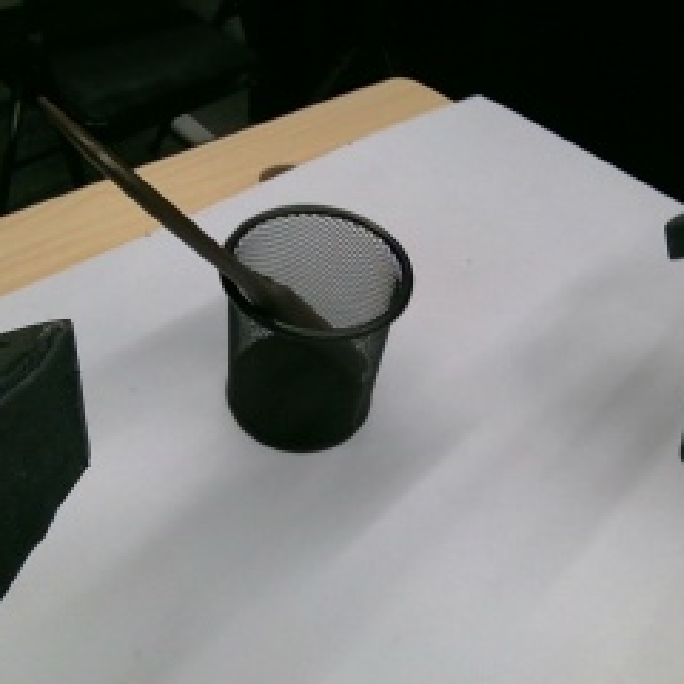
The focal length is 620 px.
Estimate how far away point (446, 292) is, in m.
0.433
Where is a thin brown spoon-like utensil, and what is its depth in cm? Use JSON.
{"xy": [266, 292], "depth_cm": 25.0}
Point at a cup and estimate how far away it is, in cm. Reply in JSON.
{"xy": [300, 369], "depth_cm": 28.1}
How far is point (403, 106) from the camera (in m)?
0.638
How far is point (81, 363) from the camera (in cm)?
35.3
